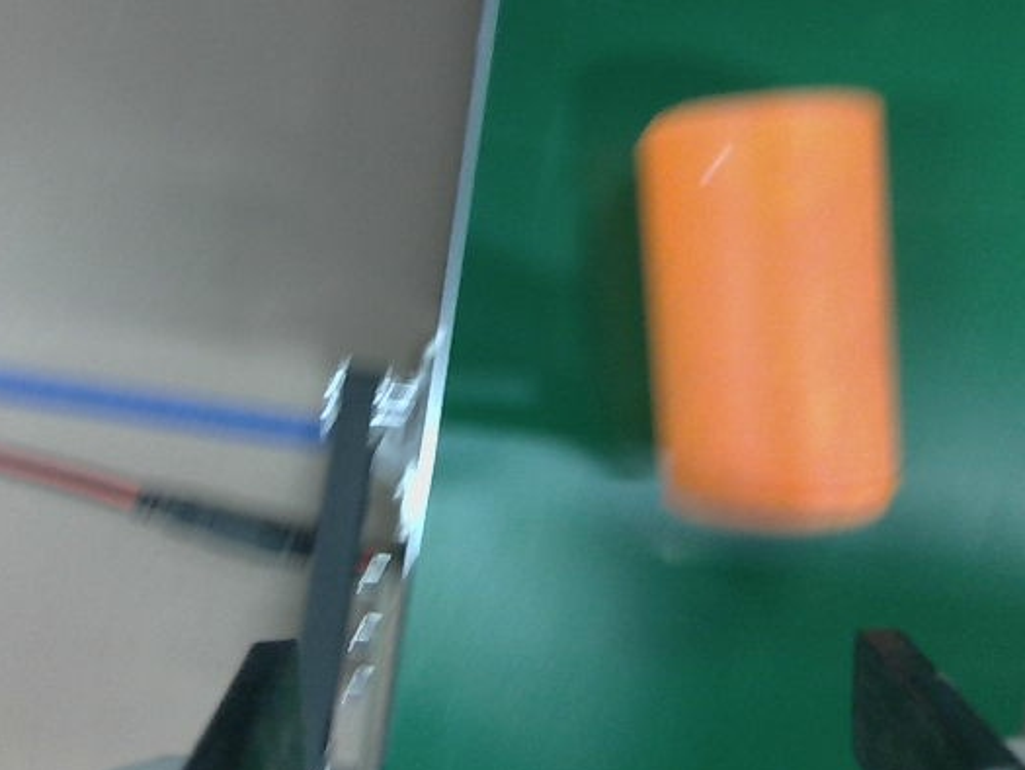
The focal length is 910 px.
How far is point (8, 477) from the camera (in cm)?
27.4
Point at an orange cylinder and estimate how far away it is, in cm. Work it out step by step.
Location: (760, 186)
Endpoints: (649, 318), (891, 306)
Size in the image = √((891 − 649)² + (318 − 306)²) = 242 px
True size ≈ 4.8 cm
Distance = focal length × true size ÷ size in the image = 910 × 4.8 ÷ 242 = 18.0 cm
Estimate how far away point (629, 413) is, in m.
0.202
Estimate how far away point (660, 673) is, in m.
0.208
